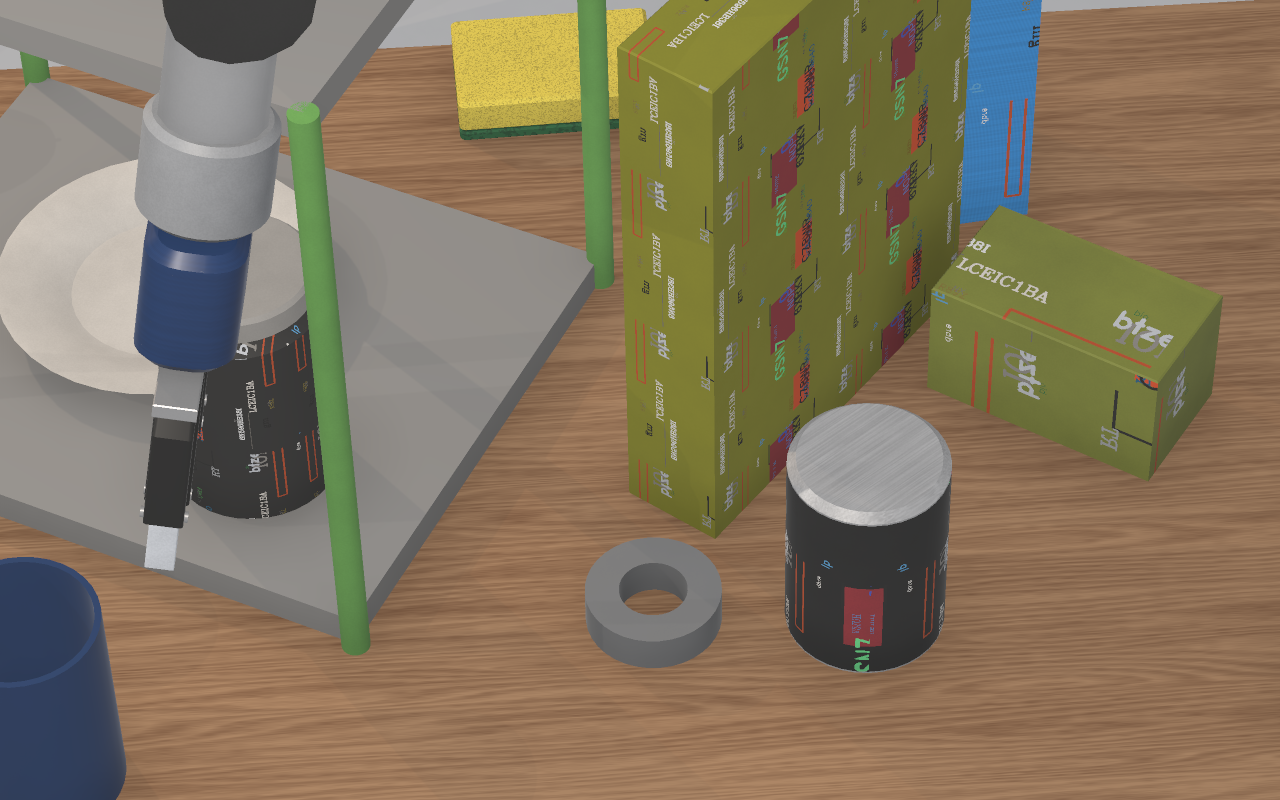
The box at (776, 224) is at a depth of 1.95 m.
Of point (161, 493) and point (55, 283), the camera is closer to point (161, 493).
In camera coordinates, the sponge at (528, 73) has a depth of 2.24 m.
Point (515, 685) has a depth from the camera of 1.99 m.
The distance from the camera to point (193, 53) comes out to 1.59 m.
From where the picture was taken, point (55, 346) is about 2.10 m away.
